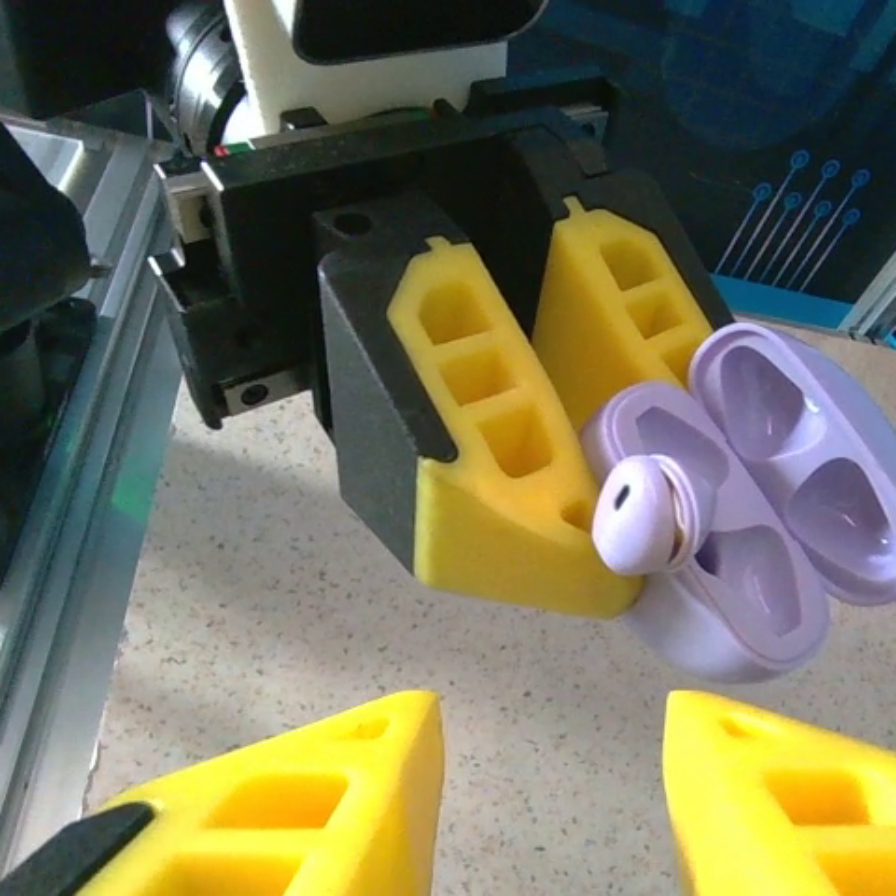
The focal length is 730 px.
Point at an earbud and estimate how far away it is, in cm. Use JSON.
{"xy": [654, 518], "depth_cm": 9.3}
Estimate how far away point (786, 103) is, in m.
0.65
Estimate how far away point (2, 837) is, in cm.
27.0
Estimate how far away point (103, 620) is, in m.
0.34
